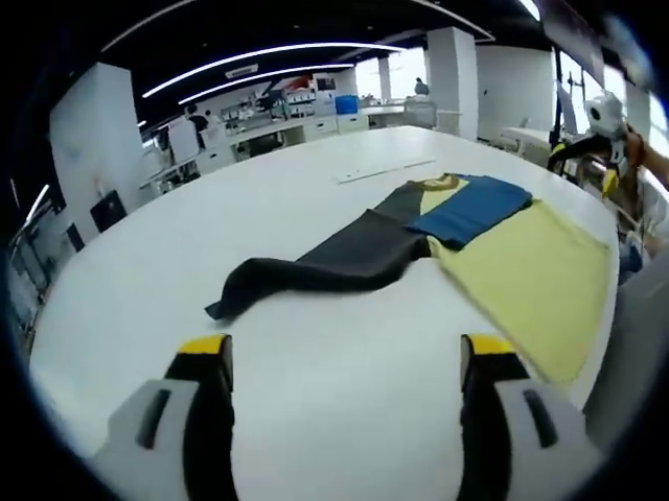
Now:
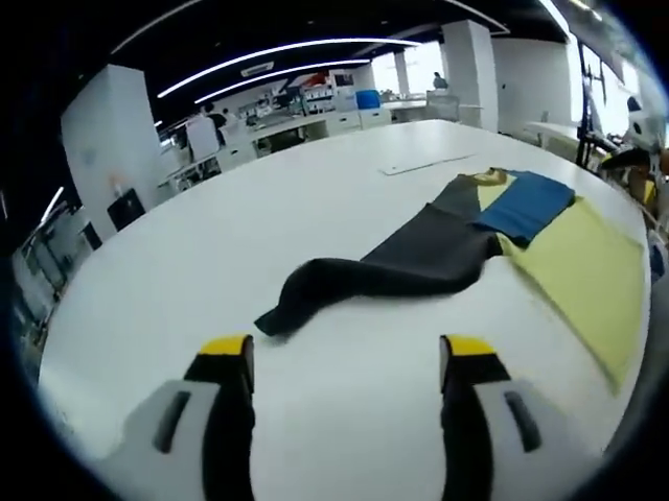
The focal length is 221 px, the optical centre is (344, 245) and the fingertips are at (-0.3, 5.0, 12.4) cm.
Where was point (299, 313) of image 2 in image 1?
[238, 305]
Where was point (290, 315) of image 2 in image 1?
[230, 308]
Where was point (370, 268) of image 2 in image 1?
[297, 268]
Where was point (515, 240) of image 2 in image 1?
[446, 243]
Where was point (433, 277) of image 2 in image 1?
[354, 275]
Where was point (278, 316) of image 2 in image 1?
[222, 308]
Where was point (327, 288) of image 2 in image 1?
[260, 284]
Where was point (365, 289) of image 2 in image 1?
[294, 286]
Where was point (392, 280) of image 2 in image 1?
[316, 277]
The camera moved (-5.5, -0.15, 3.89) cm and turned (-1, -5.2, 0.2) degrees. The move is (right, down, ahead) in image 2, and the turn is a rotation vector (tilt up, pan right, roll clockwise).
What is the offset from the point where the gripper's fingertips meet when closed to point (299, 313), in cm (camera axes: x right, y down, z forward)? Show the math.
Match in image 1: (238, 305)
Lens distortion: too large to triangulate
Depth by eye ≈ 19.8 cm
Right of the camera ≈ -4.2 cm
Down from the camera ≈ 6.4 cm
Offset = (right, down, depth) − fingertips = (-4.2, 6.4, 19.8) − (-0.3, 5.0, 12.4) = (-3.9, 1.4, 7.4) cm
Would closing now pinch that exact spot? no
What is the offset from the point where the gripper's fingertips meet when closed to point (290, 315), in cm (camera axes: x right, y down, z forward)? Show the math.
Match in image 1: (230, 308)
Lens distortion: too large to triangulate
Depth by eye ≈ 19.2 cm
Right of the camera ≈ -5.0 cm
Down from the camera ≈ 6.5 cm
Offset = (right, down, depth) − fingertips = (-5.0, 6.5, 19.2) − (-0.3, 5.0, 12.4) = (-4.7, 1.5, 6.8) cm
Would closing now pinch that exact spot? no
